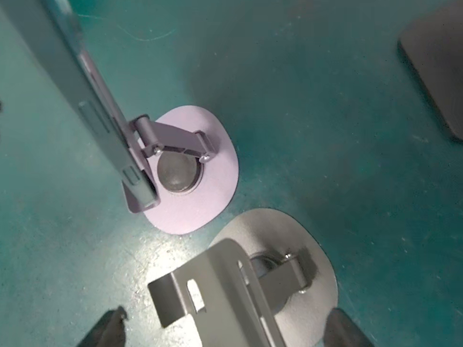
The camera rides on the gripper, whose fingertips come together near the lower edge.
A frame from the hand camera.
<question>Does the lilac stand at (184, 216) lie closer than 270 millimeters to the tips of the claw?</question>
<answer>Yes</answer>
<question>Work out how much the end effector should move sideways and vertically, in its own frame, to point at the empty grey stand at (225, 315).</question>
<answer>Right by 2 millimeters / down by 21 millimeters</answer>
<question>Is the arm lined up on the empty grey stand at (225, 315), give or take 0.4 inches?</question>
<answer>No</answer>
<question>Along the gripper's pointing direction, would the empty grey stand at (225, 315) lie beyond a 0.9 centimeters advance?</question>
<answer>Yes</answer>
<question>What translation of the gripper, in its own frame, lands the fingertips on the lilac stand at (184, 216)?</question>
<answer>Left by 24 millimeters / down by 56 millimeters / forward by 120 millimeters</answer>
